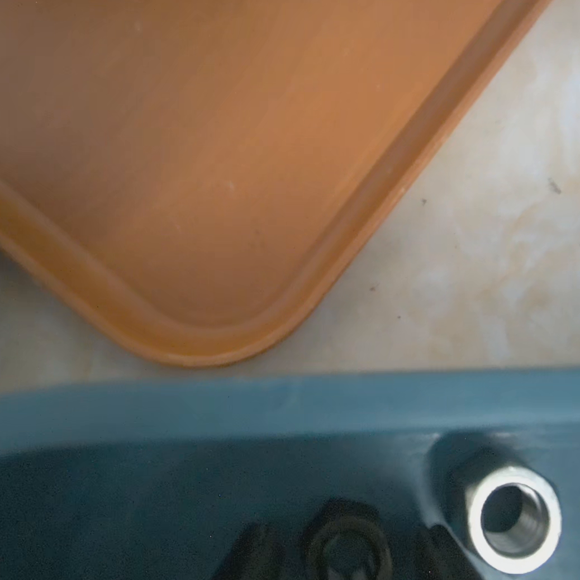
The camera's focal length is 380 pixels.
In image terms, is the orange tray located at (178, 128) left of the end effector?
a: Yes
b: No
a
What left-right shift would put the TCP in line with the black nut in centimeters?
0.3 cm to the right
Camera frame question: should the TCP go up or down to point at the orange tray?
a: down
b: up
b
